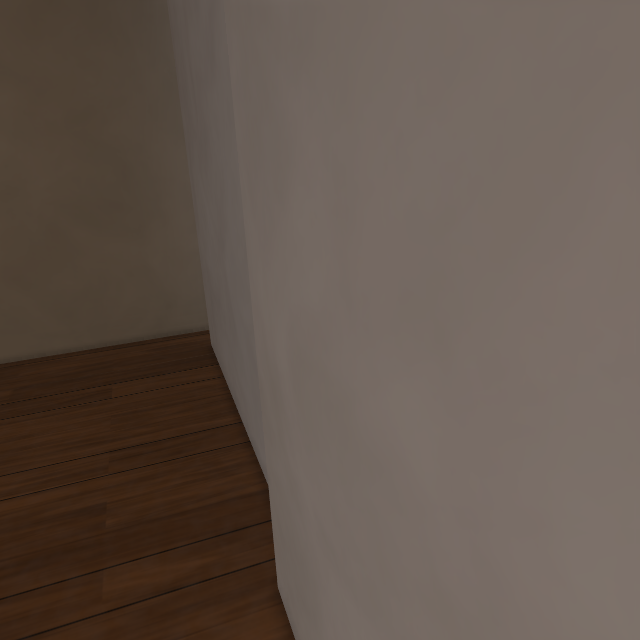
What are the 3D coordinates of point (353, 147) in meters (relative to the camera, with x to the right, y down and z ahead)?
(0.027, -0.137, 0.397)

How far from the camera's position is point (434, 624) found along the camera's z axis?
15.61 inches

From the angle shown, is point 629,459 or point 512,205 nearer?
point 629,459

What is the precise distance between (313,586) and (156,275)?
78.71 inches

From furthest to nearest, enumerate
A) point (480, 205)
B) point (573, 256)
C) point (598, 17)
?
point (480, 205) > point (573, 256) > point (598, 17)

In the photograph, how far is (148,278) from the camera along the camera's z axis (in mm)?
2500

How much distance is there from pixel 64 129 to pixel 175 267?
2.518 feet

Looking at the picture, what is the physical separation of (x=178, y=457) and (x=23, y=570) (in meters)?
0.521

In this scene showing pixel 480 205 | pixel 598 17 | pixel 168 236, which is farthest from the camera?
pixel 168 236

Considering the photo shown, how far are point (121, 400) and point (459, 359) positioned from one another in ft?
6.453

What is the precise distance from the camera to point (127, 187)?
2.329 meters

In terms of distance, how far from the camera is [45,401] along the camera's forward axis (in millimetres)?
2044

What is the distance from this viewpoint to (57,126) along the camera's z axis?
2.154 meters

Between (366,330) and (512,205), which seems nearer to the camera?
(512,205)

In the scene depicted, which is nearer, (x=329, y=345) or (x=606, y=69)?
(x=606, y=69)

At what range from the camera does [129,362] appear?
235.8 centimetres

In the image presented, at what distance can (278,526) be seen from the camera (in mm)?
1033

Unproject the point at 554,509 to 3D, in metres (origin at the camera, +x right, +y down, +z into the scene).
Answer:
(0.115, 0.093, 0.245)

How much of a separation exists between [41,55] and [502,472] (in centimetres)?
246.7

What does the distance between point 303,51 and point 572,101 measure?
13.21 inches

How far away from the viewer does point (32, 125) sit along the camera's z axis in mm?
2122

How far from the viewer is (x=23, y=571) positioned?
1.253 m

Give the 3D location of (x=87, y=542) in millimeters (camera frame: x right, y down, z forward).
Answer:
(-622, 596, 1334)
